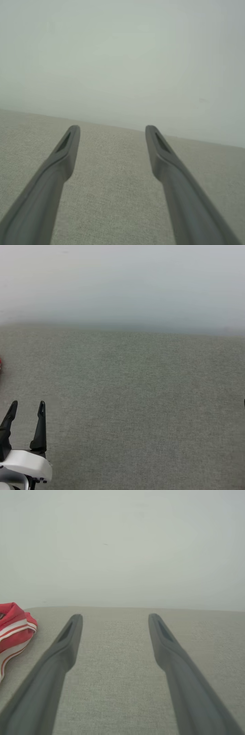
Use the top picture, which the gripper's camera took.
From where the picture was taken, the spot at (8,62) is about 62.3cm away.
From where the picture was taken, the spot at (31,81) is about 64.5cm away.
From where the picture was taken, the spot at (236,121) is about 58.8cm away.
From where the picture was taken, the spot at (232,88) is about 54.4cm away.
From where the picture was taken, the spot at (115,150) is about 38.2cm away.
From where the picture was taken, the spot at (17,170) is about 29.6cm away.
